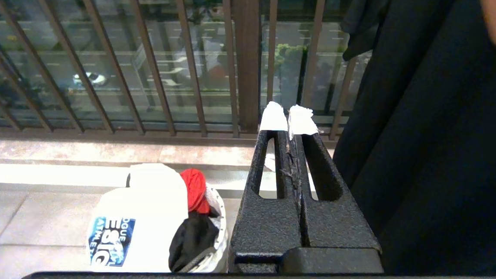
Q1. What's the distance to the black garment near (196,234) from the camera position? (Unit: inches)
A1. 33.2 inches

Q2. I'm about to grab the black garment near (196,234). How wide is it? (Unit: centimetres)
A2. 14.7 centimetres

